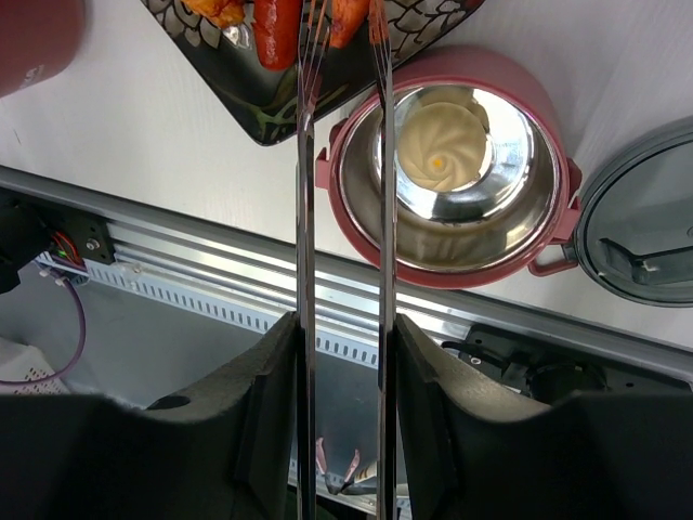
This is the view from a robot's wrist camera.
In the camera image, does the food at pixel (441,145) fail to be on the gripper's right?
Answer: No
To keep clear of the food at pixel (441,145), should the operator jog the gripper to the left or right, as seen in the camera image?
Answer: Left
